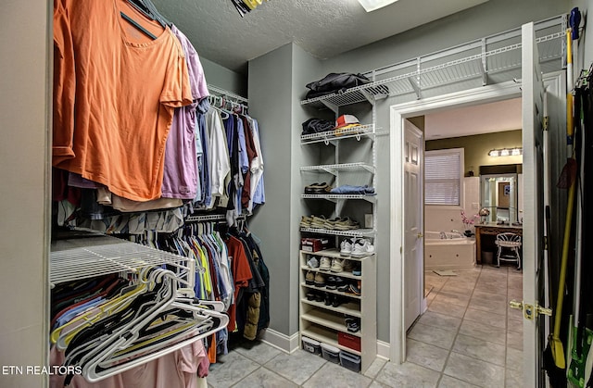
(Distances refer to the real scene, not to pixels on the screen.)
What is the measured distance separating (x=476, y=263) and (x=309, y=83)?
5270mm

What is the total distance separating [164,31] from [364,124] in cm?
168

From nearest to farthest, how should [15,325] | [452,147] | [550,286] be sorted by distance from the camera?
[15,325] → [550,286] → [452,147]

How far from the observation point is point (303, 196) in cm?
247

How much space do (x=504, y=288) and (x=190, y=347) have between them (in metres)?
4.75

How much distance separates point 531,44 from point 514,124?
17.0ft

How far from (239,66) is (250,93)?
15.0 inches

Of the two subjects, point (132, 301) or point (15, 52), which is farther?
point (132, 301)

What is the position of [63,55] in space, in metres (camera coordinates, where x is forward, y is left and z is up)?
(1.00, 0.85, 0.51)

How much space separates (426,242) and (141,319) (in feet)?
17.7

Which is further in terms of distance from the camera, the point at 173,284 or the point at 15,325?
the point at 173,284

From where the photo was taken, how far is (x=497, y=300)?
3.61 meters

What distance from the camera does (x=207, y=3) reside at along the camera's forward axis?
191cm

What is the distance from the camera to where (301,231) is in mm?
2457

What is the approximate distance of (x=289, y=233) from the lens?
2.38 m

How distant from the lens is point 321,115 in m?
2.77

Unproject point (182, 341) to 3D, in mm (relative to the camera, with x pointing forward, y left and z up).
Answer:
(800, 332, -428)

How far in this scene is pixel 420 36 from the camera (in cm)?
217

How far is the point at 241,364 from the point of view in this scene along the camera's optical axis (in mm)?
2195

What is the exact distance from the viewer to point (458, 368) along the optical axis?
2.17 metres

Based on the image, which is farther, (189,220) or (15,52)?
(189,220)

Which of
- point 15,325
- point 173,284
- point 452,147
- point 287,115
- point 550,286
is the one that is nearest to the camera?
point 15,325

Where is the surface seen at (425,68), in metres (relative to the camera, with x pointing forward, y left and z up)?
(2.12, -1.00, 0.96)
